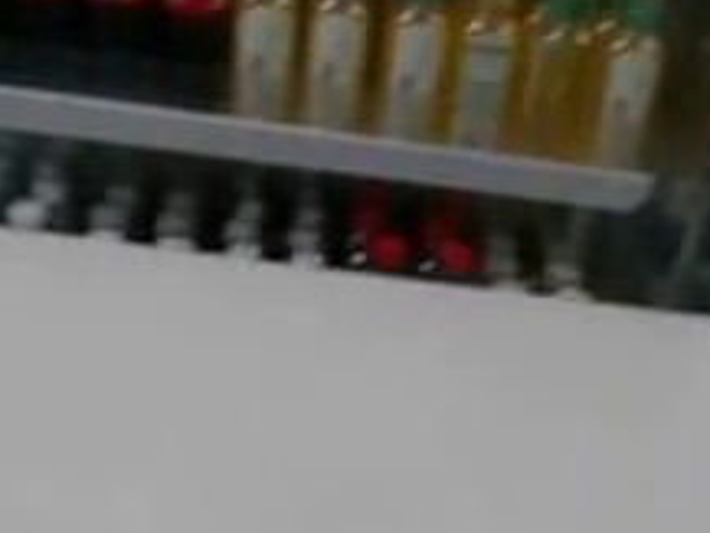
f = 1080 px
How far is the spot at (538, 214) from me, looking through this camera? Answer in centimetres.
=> 130.4 cm.
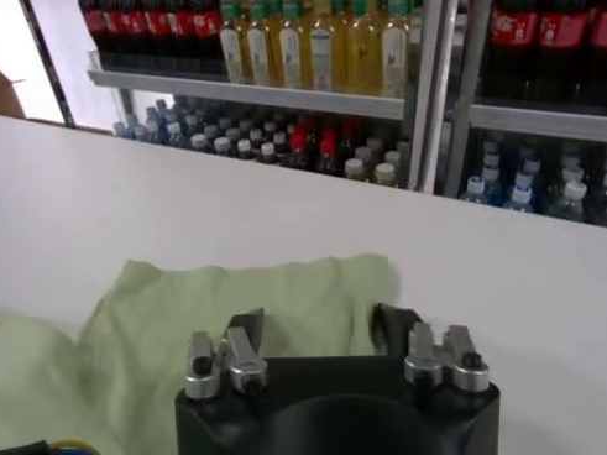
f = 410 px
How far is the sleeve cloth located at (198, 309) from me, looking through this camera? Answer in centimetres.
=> 24.5 cm.
